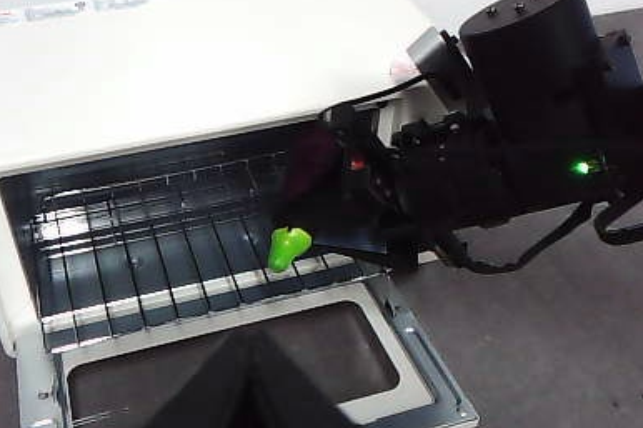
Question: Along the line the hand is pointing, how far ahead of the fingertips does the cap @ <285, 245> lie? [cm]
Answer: 37cm

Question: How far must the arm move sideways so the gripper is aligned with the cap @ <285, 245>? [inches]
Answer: right: 1in

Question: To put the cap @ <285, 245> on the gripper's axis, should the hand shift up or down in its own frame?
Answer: down

